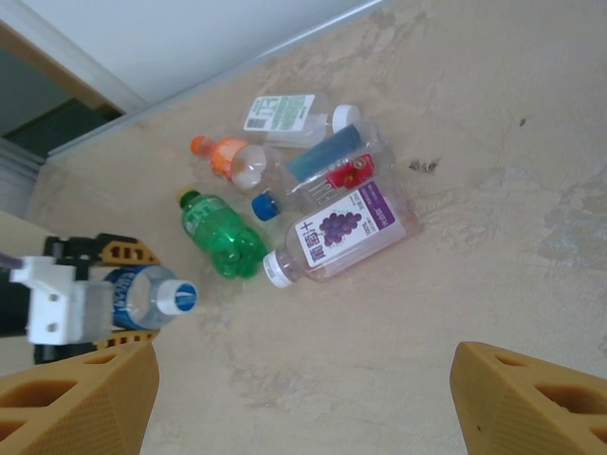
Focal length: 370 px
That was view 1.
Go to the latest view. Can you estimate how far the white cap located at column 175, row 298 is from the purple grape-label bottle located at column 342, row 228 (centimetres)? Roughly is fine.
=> 16 centimetres
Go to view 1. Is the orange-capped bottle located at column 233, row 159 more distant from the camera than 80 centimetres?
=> no
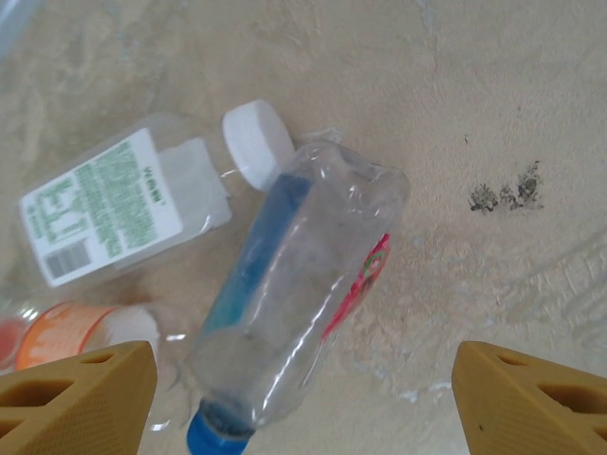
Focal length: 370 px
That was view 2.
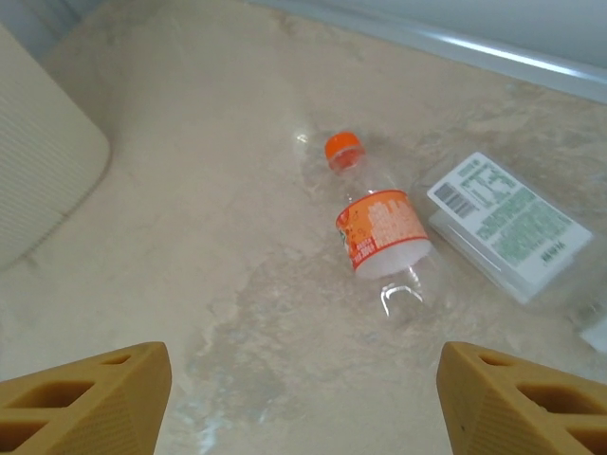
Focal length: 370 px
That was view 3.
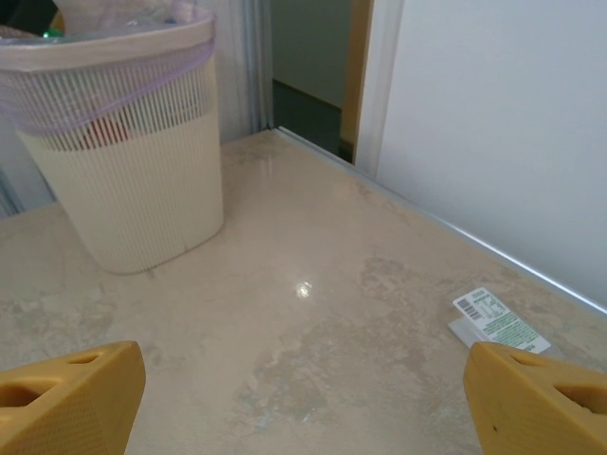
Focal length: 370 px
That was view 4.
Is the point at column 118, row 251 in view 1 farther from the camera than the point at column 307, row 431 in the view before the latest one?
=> yes
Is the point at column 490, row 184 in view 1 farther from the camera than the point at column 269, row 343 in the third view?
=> yes
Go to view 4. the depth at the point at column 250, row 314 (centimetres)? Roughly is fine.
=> 47 centimetres
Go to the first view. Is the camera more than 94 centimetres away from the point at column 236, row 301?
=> no
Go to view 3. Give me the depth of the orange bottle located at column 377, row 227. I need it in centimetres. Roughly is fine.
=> 25 centimetres
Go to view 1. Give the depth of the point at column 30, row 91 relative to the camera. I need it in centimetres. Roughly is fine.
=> 268 centimetres
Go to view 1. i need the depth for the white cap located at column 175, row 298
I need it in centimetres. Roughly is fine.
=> 31 centimetres
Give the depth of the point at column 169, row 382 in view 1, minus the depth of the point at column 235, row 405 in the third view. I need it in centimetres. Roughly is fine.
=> 16 centimetres
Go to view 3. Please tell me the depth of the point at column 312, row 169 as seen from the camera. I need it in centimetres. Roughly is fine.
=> 35 centimetres
